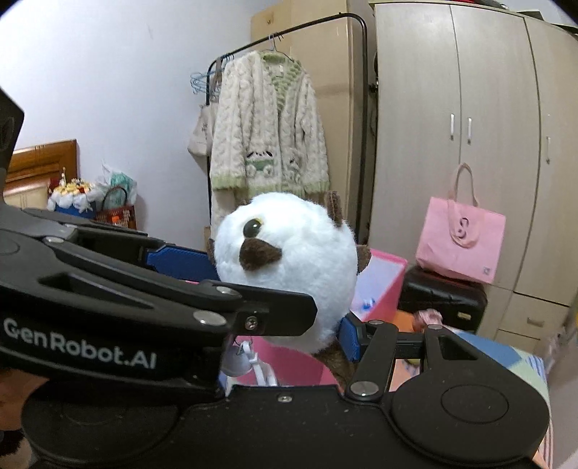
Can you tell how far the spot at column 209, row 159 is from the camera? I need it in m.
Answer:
about 1.506 m
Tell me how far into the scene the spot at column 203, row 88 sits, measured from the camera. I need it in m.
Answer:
about 1.168 m
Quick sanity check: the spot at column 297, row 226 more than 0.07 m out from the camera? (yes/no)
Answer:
yes
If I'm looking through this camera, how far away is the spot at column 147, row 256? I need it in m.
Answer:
about 0.132 m
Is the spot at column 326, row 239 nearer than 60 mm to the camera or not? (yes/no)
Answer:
no
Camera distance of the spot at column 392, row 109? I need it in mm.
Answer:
about 926 mm
